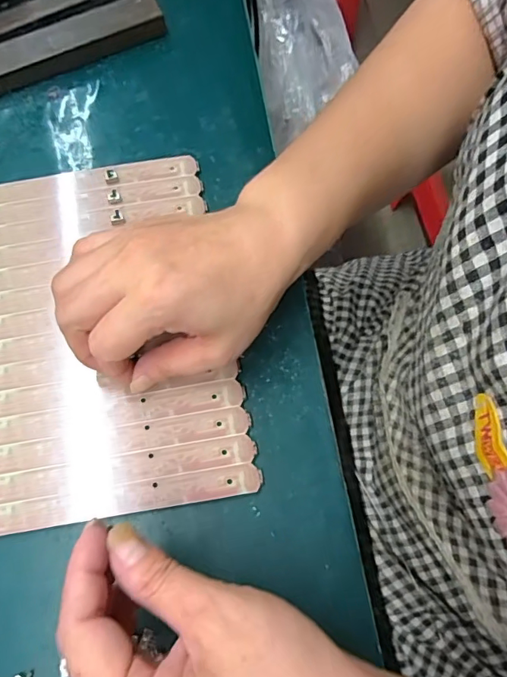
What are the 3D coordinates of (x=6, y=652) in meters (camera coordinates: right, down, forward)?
(-0.132, 0.169, 0.214)

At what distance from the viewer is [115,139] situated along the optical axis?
36.3cm

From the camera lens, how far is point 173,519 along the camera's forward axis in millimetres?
251

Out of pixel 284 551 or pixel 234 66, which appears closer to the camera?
pixel 284 551

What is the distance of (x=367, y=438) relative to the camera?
15.60 inches

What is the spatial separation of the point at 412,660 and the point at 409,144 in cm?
33.5

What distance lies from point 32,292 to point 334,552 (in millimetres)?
246

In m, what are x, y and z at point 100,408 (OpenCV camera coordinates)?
(-0.094, 0.045, 0.271)

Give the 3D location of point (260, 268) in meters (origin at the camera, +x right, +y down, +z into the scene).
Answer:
(0.001, -0.032, 0.246)

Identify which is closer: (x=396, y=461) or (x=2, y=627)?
(x=2, y=627)

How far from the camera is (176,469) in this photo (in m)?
0.259

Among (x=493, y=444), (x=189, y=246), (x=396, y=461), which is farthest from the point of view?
(x=396, y=461)

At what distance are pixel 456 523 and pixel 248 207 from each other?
236 mm

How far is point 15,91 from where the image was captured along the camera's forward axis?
0.378m

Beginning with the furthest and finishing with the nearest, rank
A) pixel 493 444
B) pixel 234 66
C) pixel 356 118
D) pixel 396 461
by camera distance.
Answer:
pixel 234 66
pixel 396 461
pixel 356 118
pixel 493 444

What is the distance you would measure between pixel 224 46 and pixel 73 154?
15.2 centimetres

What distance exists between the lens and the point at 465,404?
235 millimetres

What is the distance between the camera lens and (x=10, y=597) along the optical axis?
225 mm

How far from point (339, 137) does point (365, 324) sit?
17.8 cm

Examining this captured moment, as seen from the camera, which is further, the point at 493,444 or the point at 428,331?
the point at 428,331

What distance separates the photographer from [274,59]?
2.183 feet

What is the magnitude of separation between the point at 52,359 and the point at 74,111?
204 mm

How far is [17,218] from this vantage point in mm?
324
